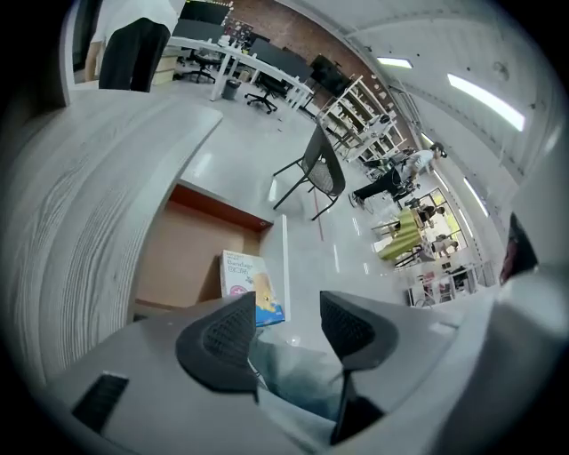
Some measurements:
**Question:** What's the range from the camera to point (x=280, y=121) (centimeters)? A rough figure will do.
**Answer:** Around 209 centimetres.

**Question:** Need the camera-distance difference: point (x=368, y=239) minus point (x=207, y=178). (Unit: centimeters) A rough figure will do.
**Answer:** 105 centimetres behind.

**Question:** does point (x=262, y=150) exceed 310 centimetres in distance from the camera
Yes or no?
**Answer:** No.

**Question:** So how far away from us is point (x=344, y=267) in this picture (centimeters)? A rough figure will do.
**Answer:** Somewhere near 135 centimetres.

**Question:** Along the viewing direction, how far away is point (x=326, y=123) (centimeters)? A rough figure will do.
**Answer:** Close to 346 centimetres.

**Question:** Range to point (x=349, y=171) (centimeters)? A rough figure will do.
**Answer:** Looks like 293 centimetres.

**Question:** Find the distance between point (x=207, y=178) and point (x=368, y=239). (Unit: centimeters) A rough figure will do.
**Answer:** Best guess: 227 centimetres.

